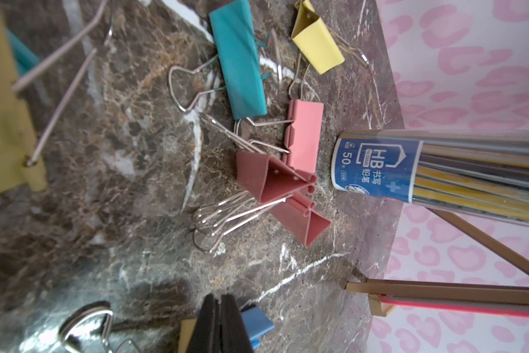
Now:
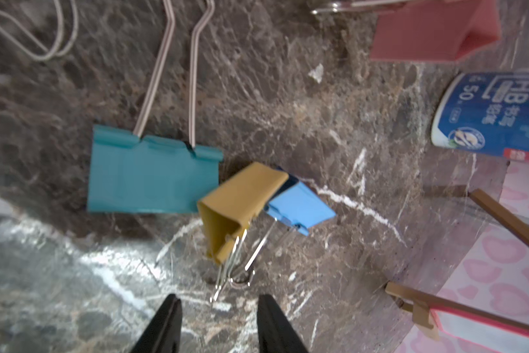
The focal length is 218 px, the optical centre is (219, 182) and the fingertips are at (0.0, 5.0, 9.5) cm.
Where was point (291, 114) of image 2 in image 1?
[210, 289]
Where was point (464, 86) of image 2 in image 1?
[343, 152]
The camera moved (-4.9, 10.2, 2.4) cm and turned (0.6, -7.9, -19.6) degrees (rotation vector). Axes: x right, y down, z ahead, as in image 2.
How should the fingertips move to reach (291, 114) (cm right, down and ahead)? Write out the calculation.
Same point in image 1: (210, 289)
Lens distortion: small
With the camera's turn undone = (210, 289) rotated by (-0.6, 7.9, 19.6) degrees = (204, 287)
Parallax in y = 287 − 114 = 173 px
Pixels from centre = 287 − 182 = 105 px
Depth = (focal length × move down − pixels from centre × move ahead) ÷ parallax = (218 × 10.2 − 105 × 2.4) ÷ 173 = (2223.6 − 252) ÷ 173 = 1971.6 ÷ 173 = 11.4 cm
Right of the camera ≈ 3.8 cm
Down from the camera ≈ -3.3 cm
From the fingertips = (right, down, depth) − fingertips = (3.8, -3.3, 11.4) − (0.0, 5.0, 9.5) = (3.8, -8.3, 1.9) cm
If I closed now, would that point be between the fingertips? no
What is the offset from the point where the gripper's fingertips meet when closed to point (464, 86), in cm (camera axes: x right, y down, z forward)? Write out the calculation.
Same point in image 1: (343, 152)
Lens distortion: small
With the camera's turn undone = (343, 152) rotated by (-0.6, 7.9, 19.6) degrees = (389, 204)
Parallax in y = 204 − 86 = 118 px
Pixels from centre = 204 − 182 = 22 px
Depth = (focal length × move down − pixels from centre × move ahead) ÷ parallax = (218 × 10.2 − 22 × 2.4) ÷ 118 = (2223.6 − 52.8) ÷ 118 = 2170.8 ÷ 118 = 18.4 cm
Right of the camera ≈ 20.8 cm
Down from the camera ≈ -7.6 cm
From the fingertips = (right, down, depth) − fingertips = (20.8, -7.6, 18.4) − (0.0, 5.0, 9.5) = (20.8, -12.6, 8.9) cm
If I closed now, would that point be between the fingertips? no
